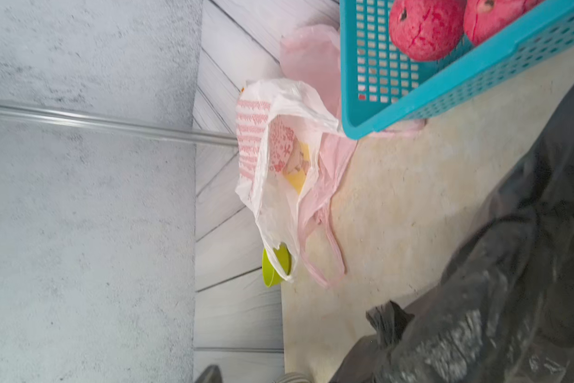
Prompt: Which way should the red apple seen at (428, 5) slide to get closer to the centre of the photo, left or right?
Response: Left

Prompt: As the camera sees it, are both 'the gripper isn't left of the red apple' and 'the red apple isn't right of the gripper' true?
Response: No

